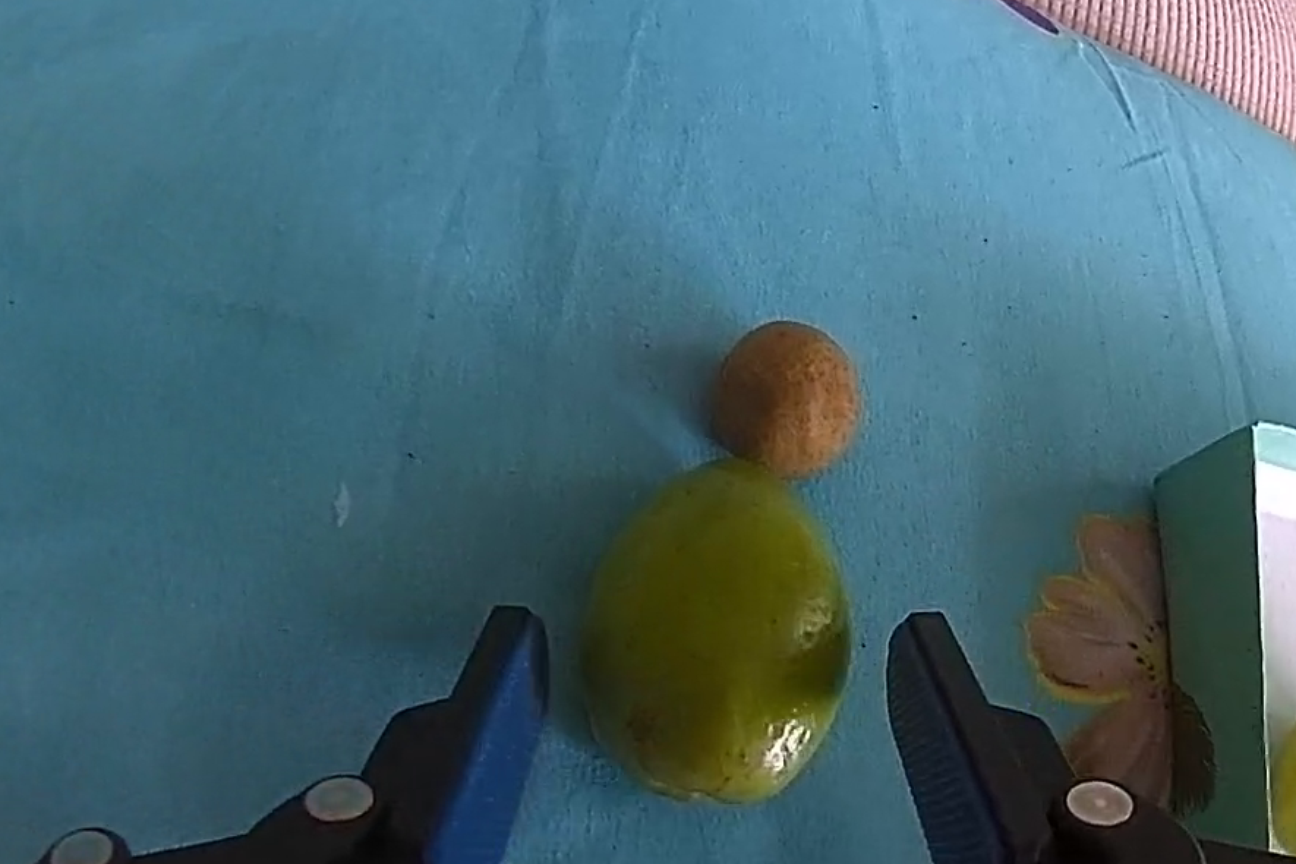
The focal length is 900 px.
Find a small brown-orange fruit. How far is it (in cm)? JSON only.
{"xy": [784, 397], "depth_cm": 14.6}
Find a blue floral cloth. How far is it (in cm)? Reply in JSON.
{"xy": [109, 314], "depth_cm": 12.5}
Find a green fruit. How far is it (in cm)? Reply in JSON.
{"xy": [718, 650], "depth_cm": 11.2}
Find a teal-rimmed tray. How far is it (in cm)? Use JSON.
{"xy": [1208, 577], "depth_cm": 16.3}
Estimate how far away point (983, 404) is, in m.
0.183
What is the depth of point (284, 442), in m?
0.129
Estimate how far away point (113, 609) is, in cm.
10.8
